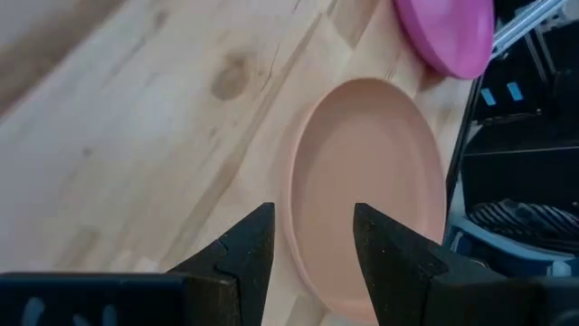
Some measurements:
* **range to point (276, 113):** 7.8 inches.
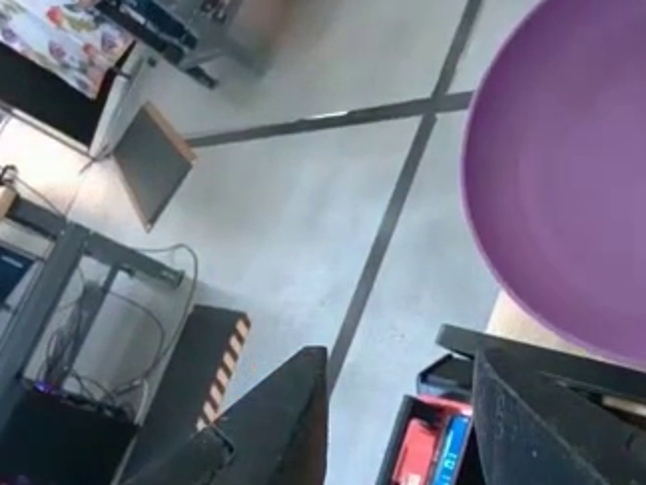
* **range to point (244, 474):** 2.5 inches.
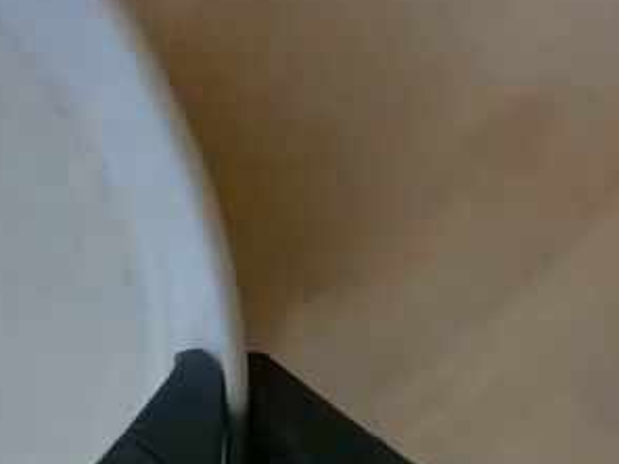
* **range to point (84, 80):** 4.0 inches.
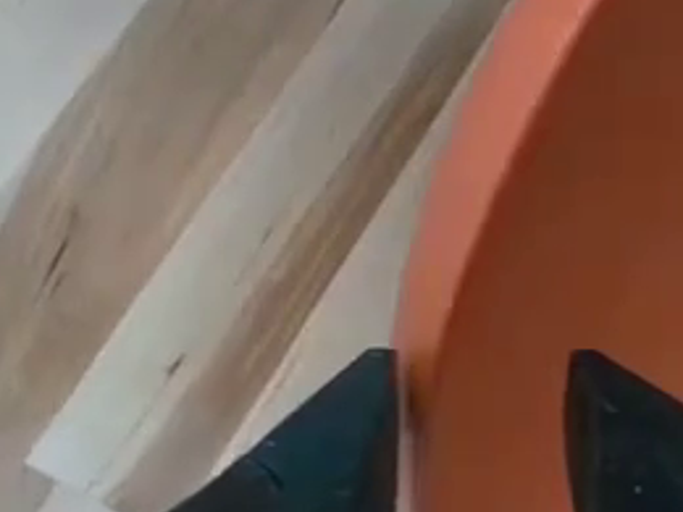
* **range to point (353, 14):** 10.1 inches.
